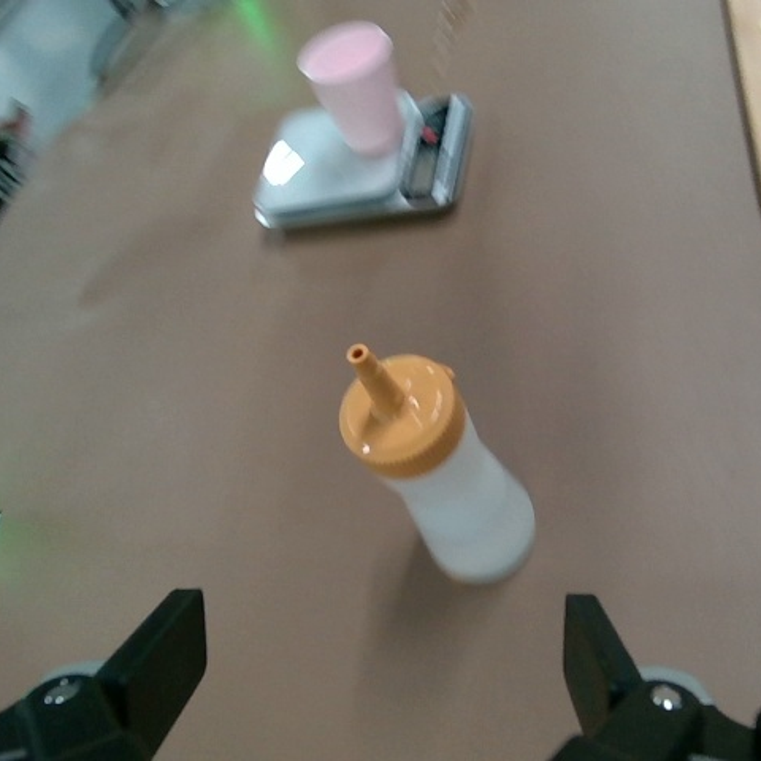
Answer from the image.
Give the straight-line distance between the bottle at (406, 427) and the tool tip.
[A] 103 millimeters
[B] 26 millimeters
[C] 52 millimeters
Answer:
A
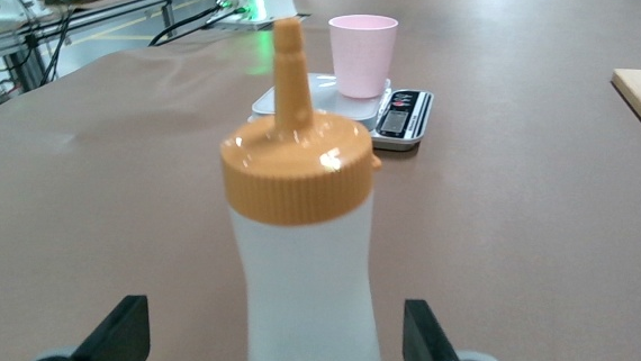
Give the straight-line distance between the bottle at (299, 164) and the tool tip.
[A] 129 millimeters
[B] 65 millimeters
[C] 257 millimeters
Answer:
B
